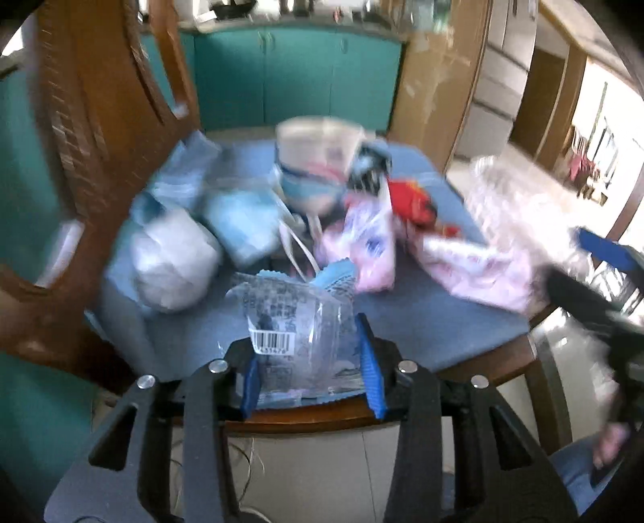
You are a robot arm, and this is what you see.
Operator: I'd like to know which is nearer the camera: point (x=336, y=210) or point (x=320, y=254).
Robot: Point (x=320, y=254), it seems.
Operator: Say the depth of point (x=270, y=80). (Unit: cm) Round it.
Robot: That's 121 centimetres.
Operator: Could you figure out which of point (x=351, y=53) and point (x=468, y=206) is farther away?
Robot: It would be point (x=351, y=53).
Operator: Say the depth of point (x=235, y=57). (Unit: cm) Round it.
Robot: Close to 104 centimetres.
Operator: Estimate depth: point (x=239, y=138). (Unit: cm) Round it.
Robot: Roughly 138 centimetres from the viewpoint.
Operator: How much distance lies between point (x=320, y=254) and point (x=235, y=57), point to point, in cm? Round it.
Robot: I get 152 centimetres.
